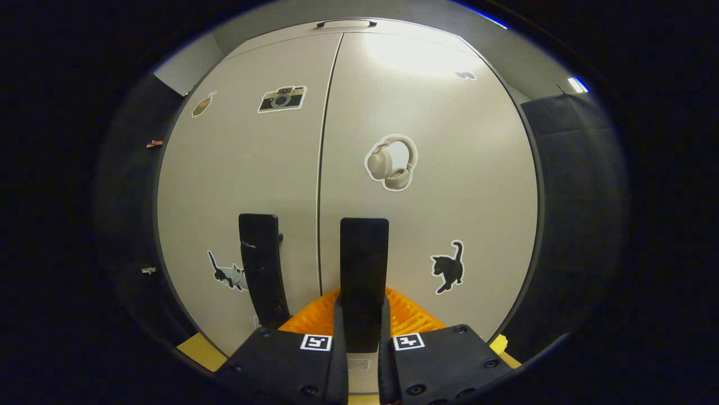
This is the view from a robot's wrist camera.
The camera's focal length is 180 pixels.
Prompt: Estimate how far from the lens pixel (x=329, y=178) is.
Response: 14.8cm

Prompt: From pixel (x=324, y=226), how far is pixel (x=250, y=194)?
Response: 8.2cm

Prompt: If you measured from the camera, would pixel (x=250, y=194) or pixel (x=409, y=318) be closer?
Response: Pixel (x=409, y=318)

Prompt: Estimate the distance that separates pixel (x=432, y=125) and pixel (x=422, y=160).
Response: 4.8cm

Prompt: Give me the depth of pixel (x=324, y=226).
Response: 14.7cm

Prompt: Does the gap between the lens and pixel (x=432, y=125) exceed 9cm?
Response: Yes

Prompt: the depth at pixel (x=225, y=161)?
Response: 14.7cm

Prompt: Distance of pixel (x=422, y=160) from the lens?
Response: 15.0cm

